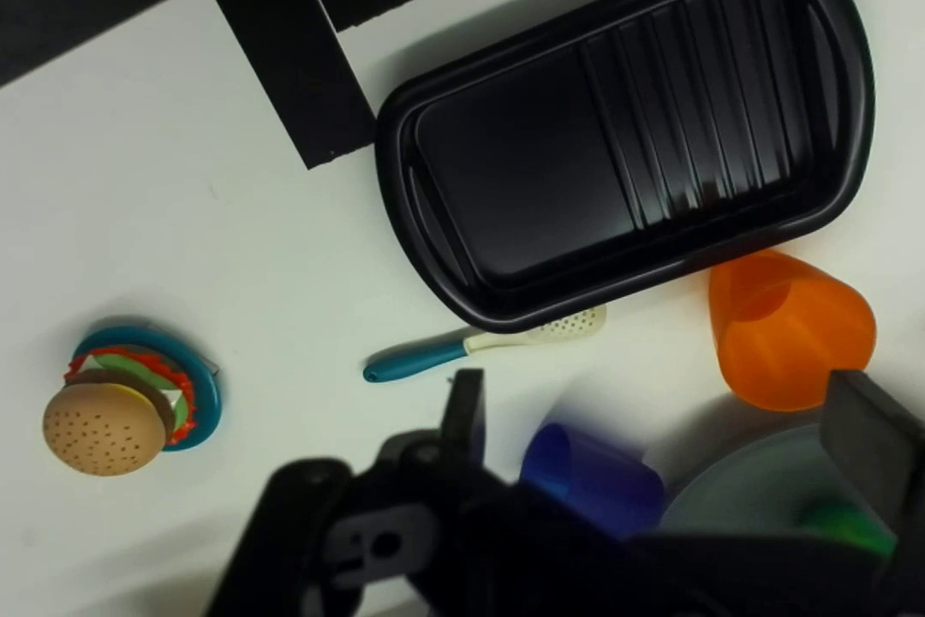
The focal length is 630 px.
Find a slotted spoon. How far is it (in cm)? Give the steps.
Location: (582, 324)
Opposite edges: (363, 373), (605, 319)
Span in pixels = √((605 − 363)² + (373 − 319)²) = 248 px
True span ≈ 16.0 cm
Depth = focal length × true span / span in pixels = 630 × 16.0 / 248 = 40.6 cm
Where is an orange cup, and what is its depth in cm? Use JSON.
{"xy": [791, 318], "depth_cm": 37.6}
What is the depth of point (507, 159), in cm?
35.3
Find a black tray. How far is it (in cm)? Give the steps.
Location: (635, 144)
Opposite edges: (392, 223), (870, 60)
Span in pixels = √((870 − 392)² + (223 − 60)²) = 505 px
True span ≈ 25.4 cm
Depth = focal length × true span / span in pixels = 630 × 25.4 / 505 = 31.7 cm
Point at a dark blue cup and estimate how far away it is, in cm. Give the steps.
Location: (579, 468)
Opposite edges: (532, 440), (660, 518)
Span in pixels = √((660 − 532)² + (518 − 440)²) = 150 px
True span ≈ 9.8 cm
Depth = focal length × true span / span in pixels = 630 × 9.8 / 150 = 41.2 cm
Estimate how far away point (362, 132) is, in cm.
35.0
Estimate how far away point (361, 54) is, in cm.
33.2
